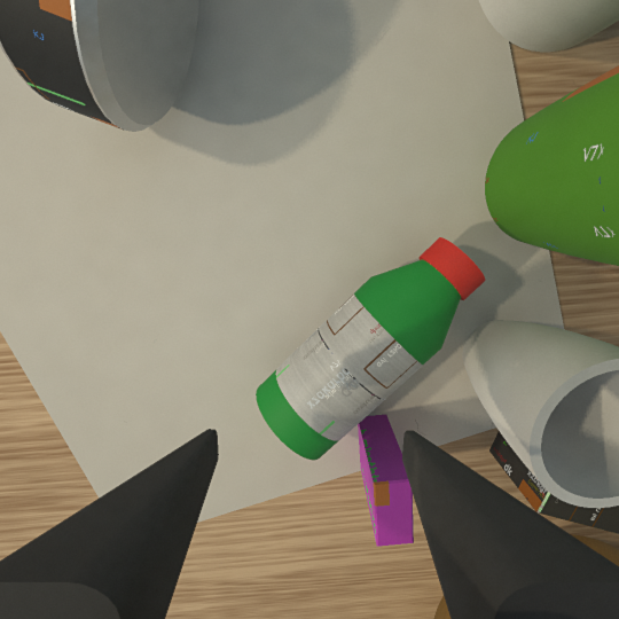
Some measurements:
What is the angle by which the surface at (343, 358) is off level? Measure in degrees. 30 deg.
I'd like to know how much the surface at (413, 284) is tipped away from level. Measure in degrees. 47 deg.
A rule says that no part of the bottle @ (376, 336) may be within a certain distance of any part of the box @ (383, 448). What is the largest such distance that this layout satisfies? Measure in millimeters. 12 mm.
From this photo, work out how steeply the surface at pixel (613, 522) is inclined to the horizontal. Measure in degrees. 0 deg.
